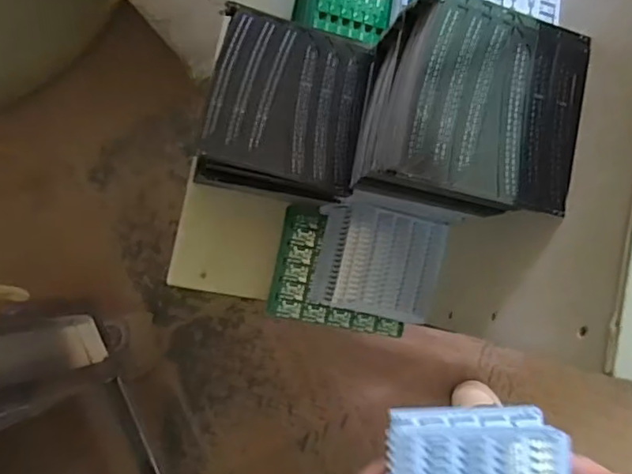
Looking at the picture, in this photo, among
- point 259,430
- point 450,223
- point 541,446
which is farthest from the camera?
point 259,430

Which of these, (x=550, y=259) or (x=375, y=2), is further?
(x=375, y=2)

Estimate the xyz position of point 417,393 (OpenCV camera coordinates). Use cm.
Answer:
(19.9, 30.8, 110.8)

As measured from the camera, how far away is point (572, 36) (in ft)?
1.478

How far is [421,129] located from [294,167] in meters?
0.147

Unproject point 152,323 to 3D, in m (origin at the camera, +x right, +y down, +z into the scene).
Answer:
(-0.310, 0.167, 1.143)

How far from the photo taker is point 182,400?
116.3 cm

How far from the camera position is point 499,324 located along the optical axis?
0.497 meters

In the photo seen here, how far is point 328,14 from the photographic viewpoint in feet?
2.050

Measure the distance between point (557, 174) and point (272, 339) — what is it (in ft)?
2.659

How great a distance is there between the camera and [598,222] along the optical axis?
15.62 inches

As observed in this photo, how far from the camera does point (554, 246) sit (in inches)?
17.59

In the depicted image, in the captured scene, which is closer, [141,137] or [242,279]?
[242,279]

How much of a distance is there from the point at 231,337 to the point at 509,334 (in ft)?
2.521

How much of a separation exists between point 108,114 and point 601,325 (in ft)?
3.751

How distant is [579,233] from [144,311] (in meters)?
0.903

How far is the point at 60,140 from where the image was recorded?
126.6 centimetres

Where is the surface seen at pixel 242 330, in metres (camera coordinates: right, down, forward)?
(-0.145, 0.187, 1.164)

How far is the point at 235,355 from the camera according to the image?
1162 millimetres

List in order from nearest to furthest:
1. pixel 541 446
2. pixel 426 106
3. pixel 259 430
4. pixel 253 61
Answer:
pixel 541 446 → pixel 426 106 → pixel 253 61 → pixel 259 430

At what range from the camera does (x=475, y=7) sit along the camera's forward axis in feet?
1.433

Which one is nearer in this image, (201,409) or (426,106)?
(426,106)

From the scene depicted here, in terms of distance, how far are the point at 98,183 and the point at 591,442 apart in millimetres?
1122
